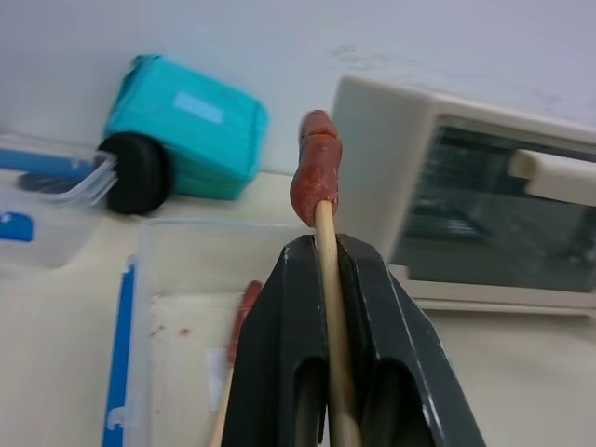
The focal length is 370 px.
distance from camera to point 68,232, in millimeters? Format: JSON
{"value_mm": 320}
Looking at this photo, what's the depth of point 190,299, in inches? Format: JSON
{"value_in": 11.6}
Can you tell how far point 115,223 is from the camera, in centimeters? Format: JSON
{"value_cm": 38.8}
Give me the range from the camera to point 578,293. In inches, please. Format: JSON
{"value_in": 13.6}
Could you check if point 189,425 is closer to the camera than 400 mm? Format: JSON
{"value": true}
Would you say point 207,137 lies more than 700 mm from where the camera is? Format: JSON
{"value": false}
